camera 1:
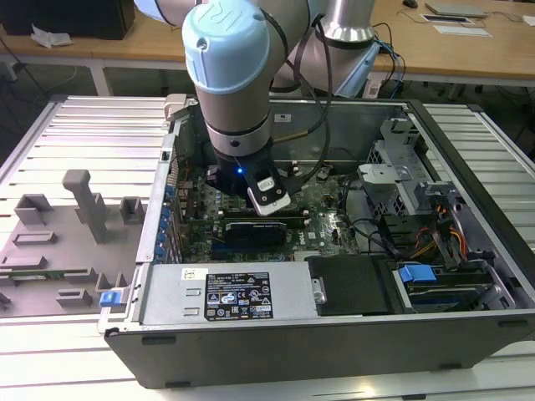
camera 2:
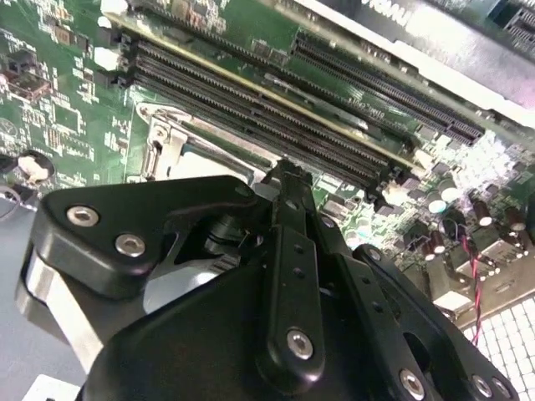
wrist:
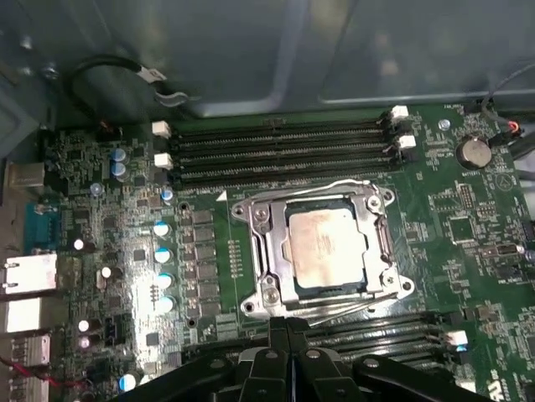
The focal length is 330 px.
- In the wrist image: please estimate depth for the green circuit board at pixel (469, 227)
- 212 mm
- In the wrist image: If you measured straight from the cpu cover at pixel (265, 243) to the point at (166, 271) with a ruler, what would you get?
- 58 mm
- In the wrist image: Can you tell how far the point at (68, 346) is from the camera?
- 171 mm
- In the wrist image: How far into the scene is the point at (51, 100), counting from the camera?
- 164 mm
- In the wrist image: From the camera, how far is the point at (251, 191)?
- 204 mm
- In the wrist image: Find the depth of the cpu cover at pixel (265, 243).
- 192 mm
